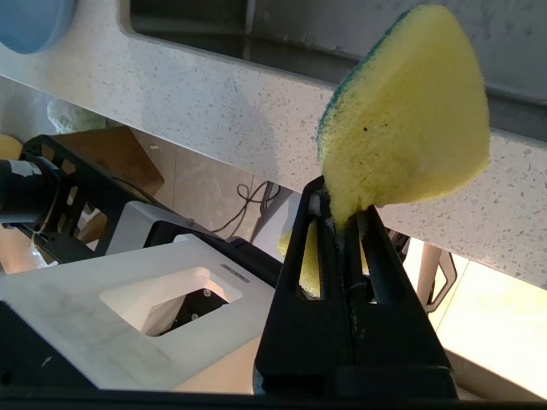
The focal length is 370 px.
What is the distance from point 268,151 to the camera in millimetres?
354

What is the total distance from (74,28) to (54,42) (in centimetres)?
2.8

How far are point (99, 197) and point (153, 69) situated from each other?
0.218 metres

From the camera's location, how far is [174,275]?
0.373m

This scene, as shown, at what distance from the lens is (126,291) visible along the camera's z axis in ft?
1.028

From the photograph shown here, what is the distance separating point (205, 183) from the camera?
155.8 centimetres

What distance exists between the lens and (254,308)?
372mm

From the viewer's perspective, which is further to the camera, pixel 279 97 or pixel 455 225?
pixel 279 97

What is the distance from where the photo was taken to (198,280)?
0.423 metres

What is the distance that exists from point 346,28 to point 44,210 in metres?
0.487

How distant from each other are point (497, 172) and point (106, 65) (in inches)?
16.43

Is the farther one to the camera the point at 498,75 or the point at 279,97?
the point at 498,75

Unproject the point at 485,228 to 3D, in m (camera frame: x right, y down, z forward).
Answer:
(0.164, 0.018, 0.273)

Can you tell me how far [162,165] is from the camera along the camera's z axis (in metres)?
1.647

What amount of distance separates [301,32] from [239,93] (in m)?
0.239

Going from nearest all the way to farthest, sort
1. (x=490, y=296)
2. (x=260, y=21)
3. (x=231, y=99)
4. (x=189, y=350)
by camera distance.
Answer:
(x=189, y=350) → (x=231, y=99) → (x=260, y=21) → (x=490, y=296)

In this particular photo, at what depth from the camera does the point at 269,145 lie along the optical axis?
35.1cm

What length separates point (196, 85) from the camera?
1.229 feet

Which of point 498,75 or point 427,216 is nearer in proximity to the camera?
point 427,216

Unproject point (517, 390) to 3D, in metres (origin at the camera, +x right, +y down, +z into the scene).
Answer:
(0.775, 0.591, 1.107)

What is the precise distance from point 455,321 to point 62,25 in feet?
4.142

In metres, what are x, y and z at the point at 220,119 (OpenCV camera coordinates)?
(-0.053, -0.086, 0.373)

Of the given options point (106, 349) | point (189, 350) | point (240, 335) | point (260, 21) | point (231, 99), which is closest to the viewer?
point (106, 349)
